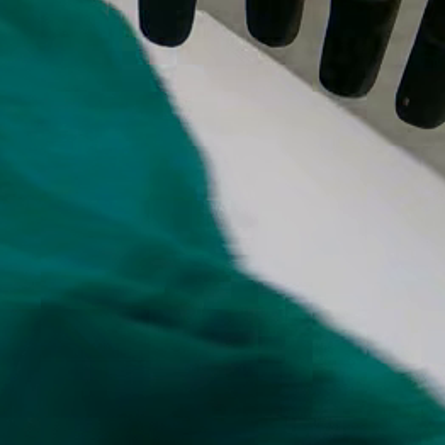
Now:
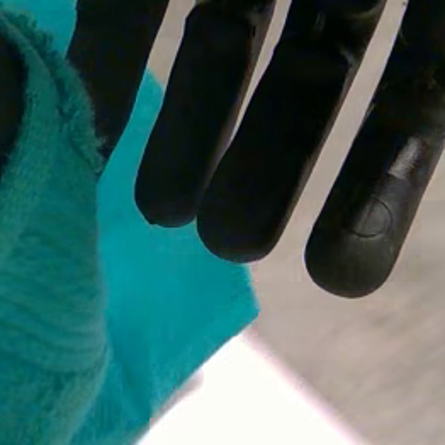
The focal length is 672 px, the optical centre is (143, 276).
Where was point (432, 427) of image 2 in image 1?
out of view
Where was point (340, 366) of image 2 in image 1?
out of view
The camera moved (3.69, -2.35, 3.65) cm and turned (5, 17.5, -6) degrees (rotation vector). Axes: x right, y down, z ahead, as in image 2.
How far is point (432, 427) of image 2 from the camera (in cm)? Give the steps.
Match in image 1: out of view, so can't triangulate
Depth by eye ≈ 65.5 cm
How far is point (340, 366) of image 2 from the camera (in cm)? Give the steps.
Match in image 1: out of view, so can't triangulate
Depth by eye ≈ 67.3 cm
